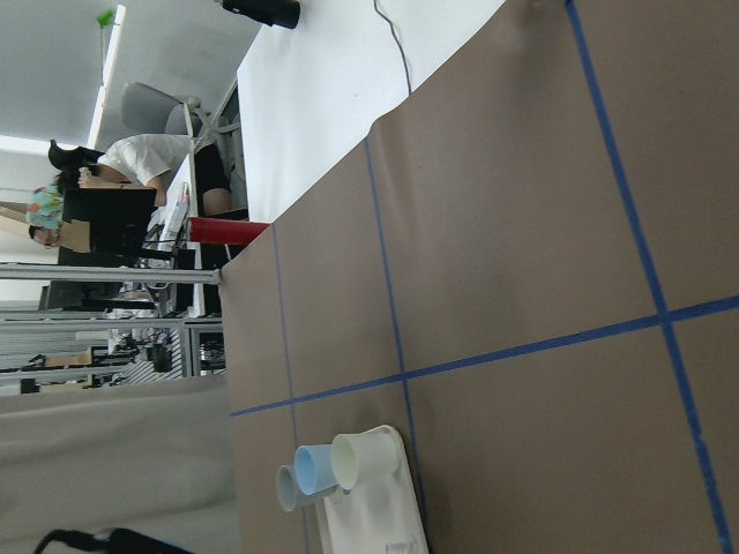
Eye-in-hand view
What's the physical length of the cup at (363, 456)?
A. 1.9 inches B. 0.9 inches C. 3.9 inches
C. 3.9 inches
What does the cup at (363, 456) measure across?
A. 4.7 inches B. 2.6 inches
B. 2.6 inches
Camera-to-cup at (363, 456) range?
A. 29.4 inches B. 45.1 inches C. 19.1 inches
A. 29.4 inches
